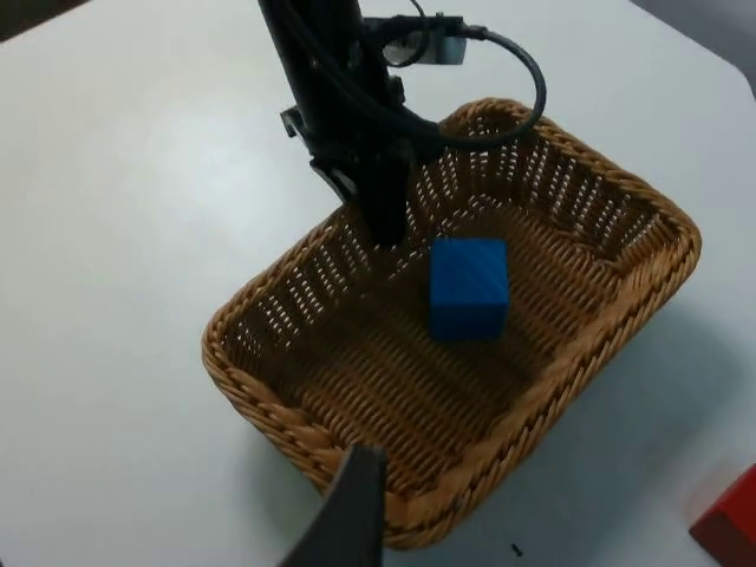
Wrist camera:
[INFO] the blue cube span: 2.8 inches
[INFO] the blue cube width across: 2.0 inches
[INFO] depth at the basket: 20.0 inches
